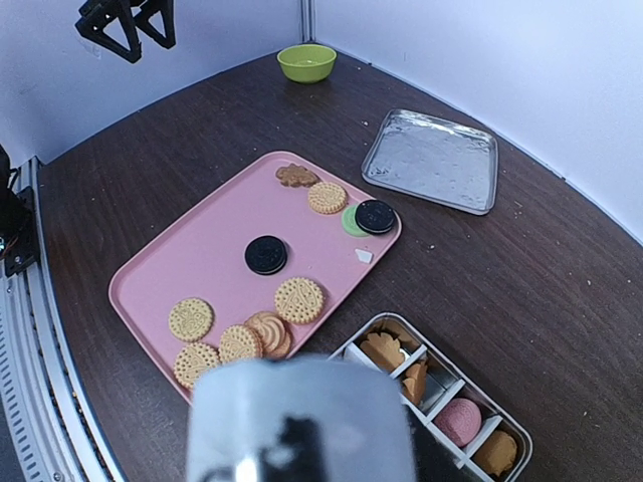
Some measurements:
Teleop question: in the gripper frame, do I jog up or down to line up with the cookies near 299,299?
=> down
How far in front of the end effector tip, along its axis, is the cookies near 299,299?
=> approx. 21.1 cm
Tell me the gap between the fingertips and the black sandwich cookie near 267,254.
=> approx. 28.2 cm
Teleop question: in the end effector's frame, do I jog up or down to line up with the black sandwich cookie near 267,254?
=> down
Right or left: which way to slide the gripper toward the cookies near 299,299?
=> left
